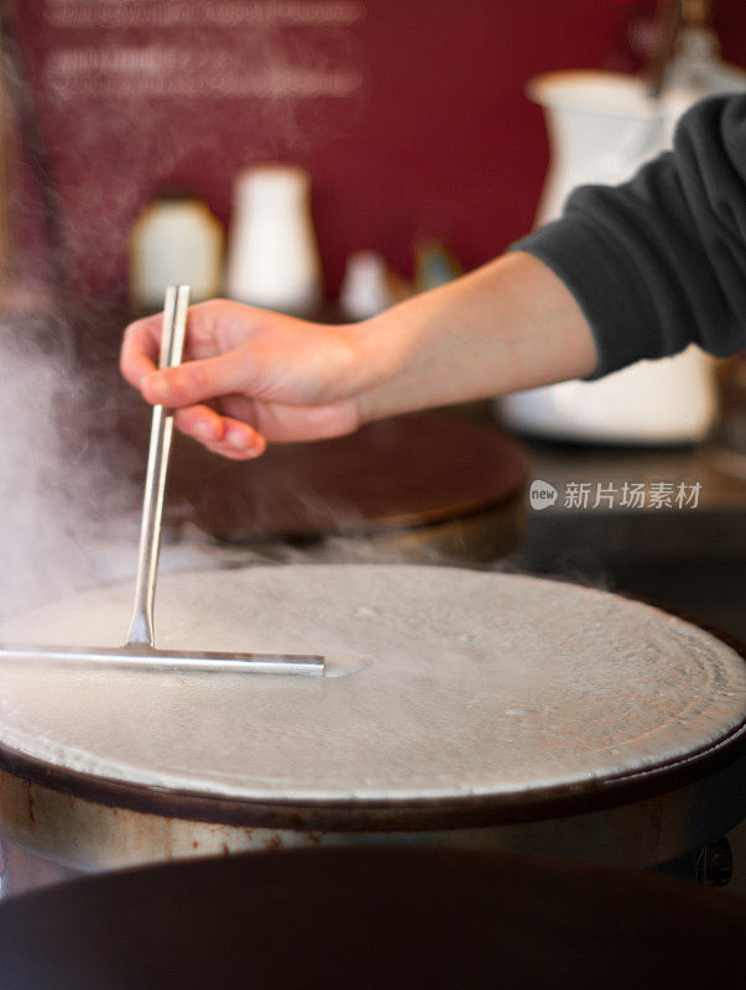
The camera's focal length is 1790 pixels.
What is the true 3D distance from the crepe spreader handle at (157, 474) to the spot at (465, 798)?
10.4 inches
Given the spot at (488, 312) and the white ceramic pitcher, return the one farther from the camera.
the white ceramic pitcher
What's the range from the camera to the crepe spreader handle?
36.5 inches
